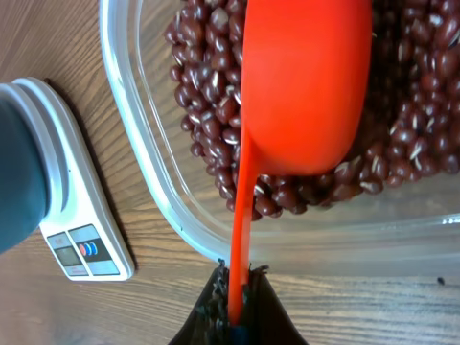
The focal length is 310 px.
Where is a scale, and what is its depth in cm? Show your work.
Location: (80, 229)
Opposite edges: (19, 79), (100, 279)
Apparent span = sqrt((100 - 19)**2 + (279 - 79)**2) = 216 px
Real span ~ 21.2 cm
Depth = focal length * real span / apparent span = 310 * 21.2 / 216 = 30.4 cm
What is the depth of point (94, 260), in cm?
31.1
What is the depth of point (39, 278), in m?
0.51
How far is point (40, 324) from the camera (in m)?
0.58
